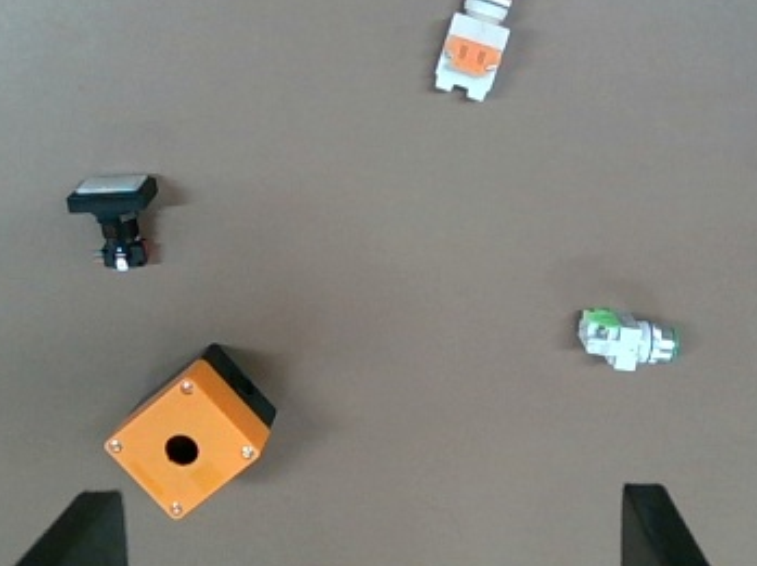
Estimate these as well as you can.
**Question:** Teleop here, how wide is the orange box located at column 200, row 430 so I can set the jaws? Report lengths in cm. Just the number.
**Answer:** 9.7

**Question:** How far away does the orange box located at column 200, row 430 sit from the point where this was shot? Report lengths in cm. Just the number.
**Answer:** 54.0

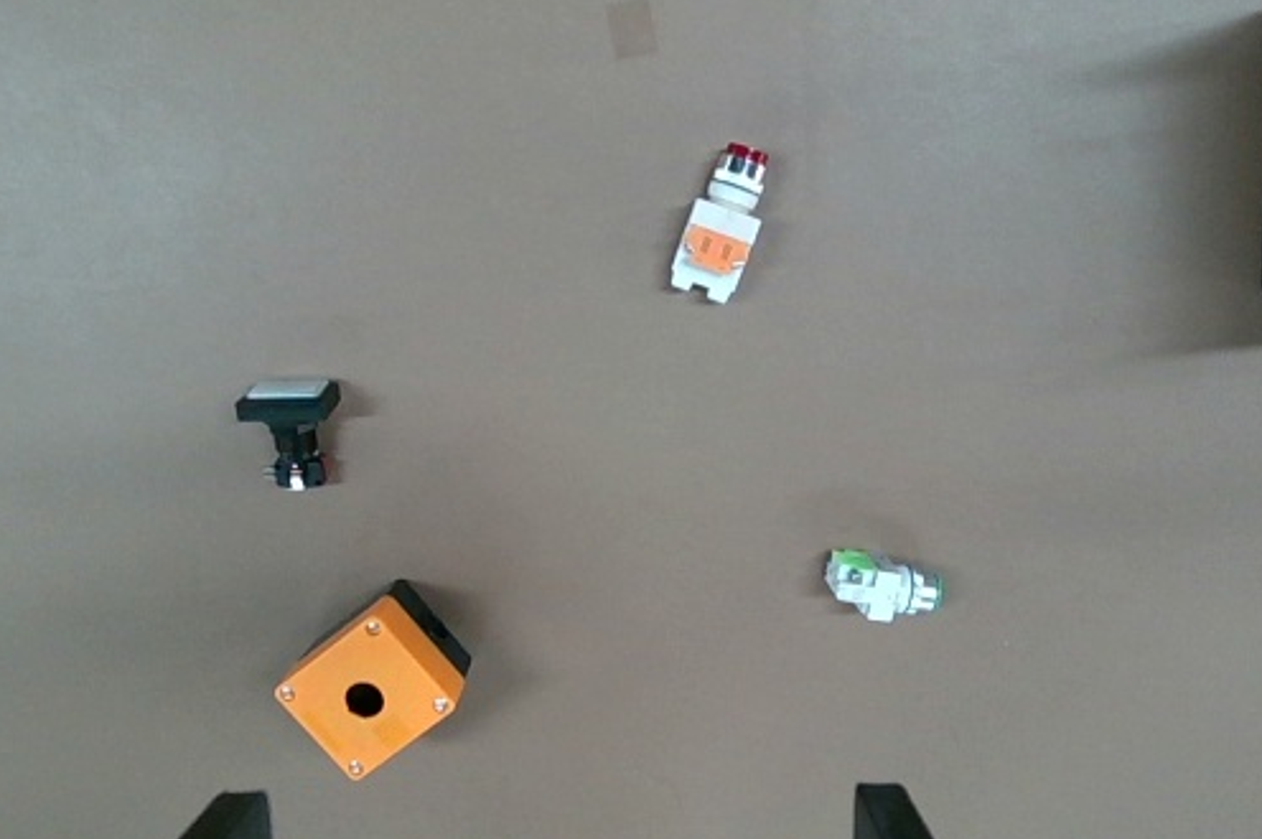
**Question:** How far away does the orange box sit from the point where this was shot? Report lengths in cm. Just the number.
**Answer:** 54.7

